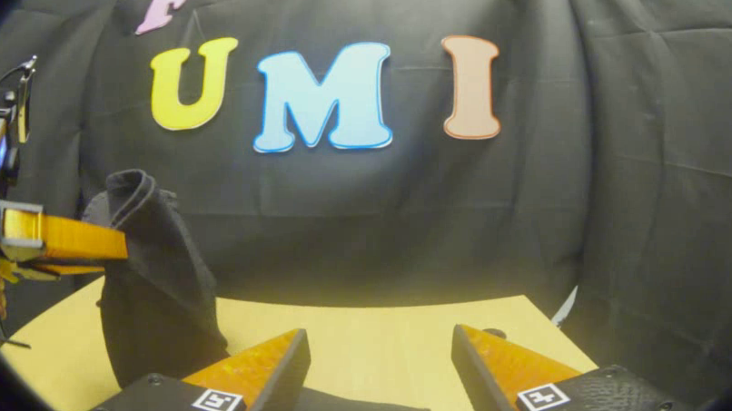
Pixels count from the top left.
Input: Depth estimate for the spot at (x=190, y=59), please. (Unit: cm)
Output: 77.2 cm
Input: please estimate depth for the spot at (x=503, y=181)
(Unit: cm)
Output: 69.6 cm
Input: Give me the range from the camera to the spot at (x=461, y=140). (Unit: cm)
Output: 69.7 cm
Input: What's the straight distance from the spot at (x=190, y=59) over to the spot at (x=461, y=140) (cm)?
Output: 96.5 cm
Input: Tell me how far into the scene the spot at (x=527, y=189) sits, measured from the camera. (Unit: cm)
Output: 68.0 cm
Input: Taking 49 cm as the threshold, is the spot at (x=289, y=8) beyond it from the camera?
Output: Yep
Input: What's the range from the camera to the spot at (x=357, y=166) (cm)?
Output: 72.7 cm
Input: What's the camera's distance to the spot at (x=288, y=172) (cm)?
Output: 75.5 cm
